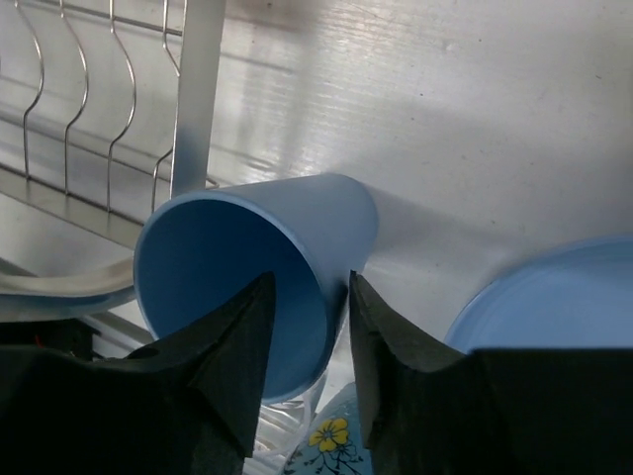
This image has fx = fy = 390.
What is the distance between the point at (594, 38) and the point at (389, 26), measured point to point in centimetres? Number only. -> 10.1
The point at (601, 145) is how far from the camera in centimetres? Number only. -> 19.5
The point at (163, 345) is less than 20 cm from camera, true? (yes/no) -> Yes.
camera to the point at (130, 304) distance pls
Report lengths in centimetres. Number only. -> 35.6
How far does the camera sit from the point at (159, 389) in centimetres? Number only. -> 5.0
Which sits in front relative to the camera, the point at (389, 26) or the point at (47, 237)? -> point at (389, 26)
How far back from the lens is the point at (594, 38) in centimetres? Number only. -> 18.4
